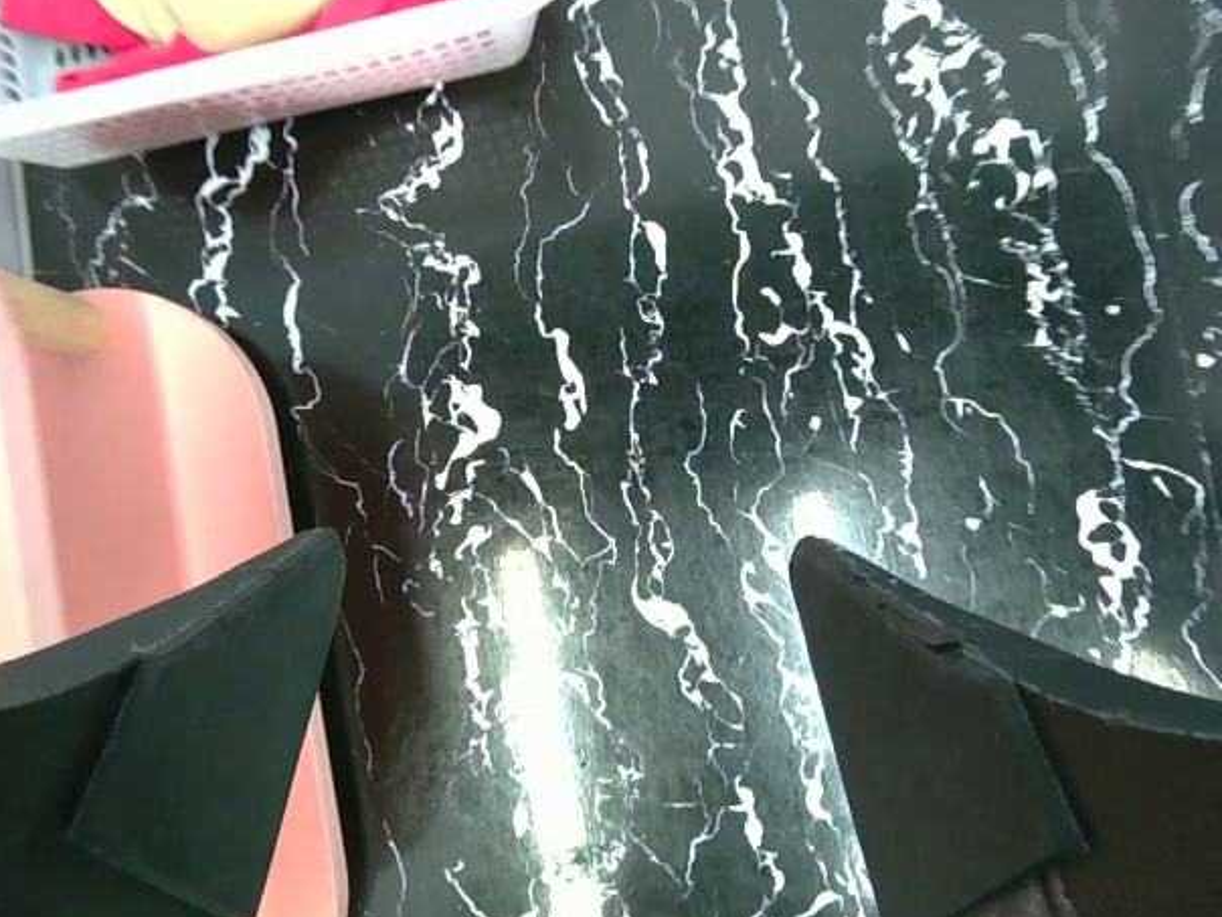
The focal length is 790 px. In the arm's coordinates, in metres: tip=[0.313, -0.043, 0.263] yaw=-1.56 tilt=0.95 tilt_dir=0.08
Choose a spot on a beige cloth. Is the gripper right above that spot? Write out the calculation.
Beige cloth: at (225, 1)
Going straight down, the gripper lands at: (616, 527)
Offset right in the image ≈ -0.192 m
Offset up in the image ≈ 0.255 m
Image right, in the arm's axes = (cos(yaw), sin(yaw)) = (cos(-1.56), sin(-1.56)) = (0.011, -1.000)
Image up, in the arm's axes = (-sin(yaw), cos(yaw)) = (1.000, 0.011)
Move = offset right * image right + offset up * image up = -0.192 * (0.011, -1.000) + 0.255 * (1.000, 0.011) = (0.253, 0.195) m
New position = tip + move = (0.313, -0.043) + (0.253, 0.195) = (0.566, 0.152) m
Distance to move = sqrt(0.253^2 + 0.195^2) = 0.319 m
Lined up (within 0.02 m)? 0.319 >= 0.02, so no
